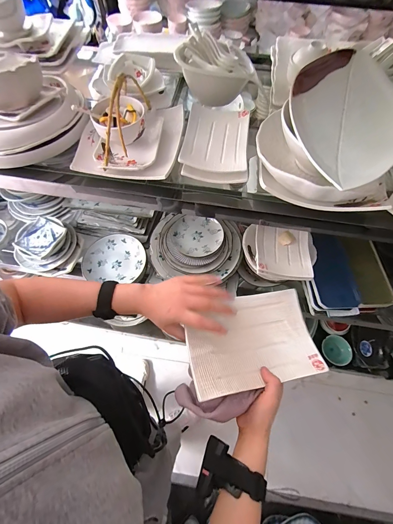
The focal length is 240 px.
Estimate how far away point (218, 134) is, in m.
0.54
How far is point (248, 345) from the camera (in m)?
0.38
